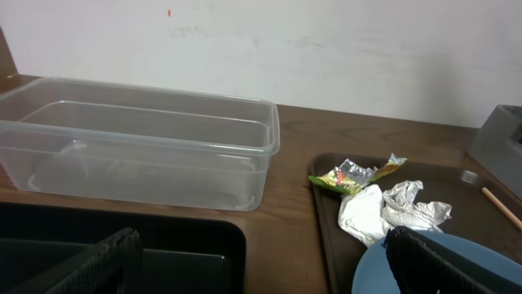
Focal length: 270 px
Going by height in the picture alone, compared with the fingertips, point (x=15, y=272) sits lower.
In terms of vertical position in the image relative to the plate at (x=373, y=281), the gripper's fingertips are further up.
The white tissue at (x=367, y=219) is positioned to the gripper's right.
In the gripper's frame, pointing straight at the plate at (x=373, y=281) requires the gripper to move down.
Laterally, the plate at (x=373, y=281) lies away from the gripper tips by 0.101m to the right.
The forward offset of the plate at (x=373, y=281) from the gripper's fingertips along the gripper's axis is 0.089m.
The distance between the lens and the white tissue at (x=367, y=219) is 0.306m.
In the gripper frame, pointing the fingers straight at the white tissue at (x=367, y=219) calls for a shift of 0.122m to the right and 0.137m down.
